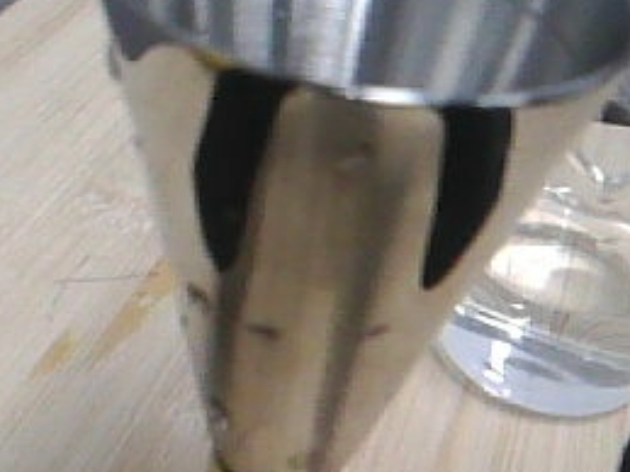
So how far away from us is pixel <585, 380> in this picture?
Estimated at 23.8 centimetres.
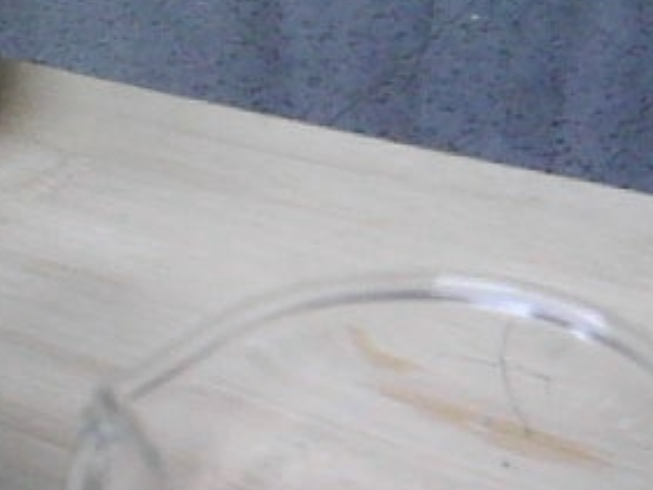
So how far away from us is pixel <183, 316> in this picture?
Estimated at 20.5 centimetres.
